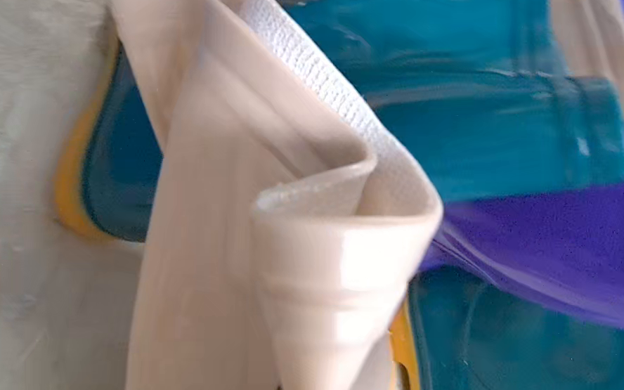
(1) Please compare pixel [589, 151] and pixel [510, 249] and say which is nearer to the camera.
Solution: pixel [589, 151]
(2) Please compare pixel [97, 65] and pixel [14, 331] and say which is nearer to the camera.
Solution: pixel [14, 331]
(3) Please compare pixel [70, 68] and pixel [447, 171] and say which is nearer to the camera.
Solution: pixel [447, 171]
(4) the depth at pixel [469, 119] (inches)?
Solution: 6.5
